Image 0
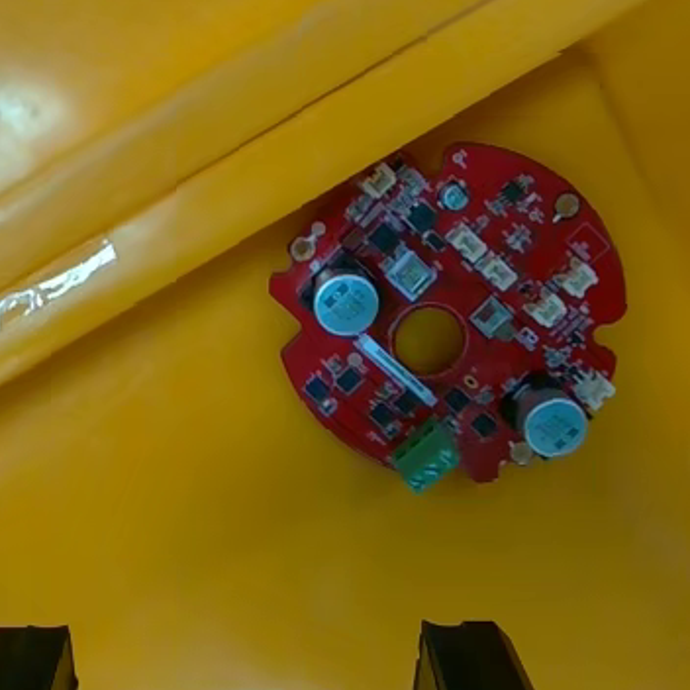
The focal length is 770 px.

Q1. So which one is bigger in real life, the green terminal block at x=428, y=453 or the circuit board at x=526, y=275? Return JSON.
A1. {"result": "circuit board"}

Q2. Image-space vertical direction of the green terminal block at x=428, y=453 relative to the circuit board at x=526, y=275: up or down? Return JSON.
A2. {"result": "down"}

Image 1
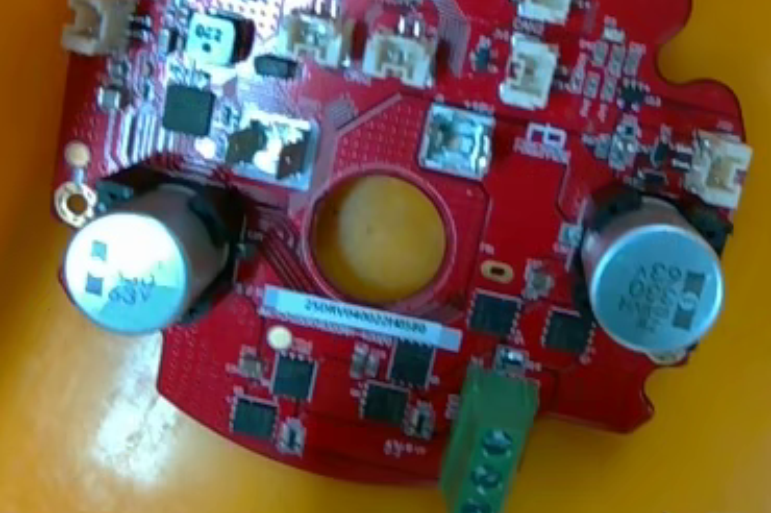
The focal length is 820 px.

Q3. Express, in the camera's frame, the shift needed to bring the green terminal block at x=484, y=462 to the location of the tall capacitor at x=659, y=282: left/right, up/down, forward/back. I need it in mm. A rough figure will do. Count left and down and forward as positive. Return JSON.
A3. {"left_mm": -20, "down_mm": -24, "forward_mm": -9}

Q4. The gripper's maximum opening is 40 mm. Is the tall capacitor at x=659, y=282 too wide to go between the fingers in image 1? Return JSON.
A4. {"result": false}

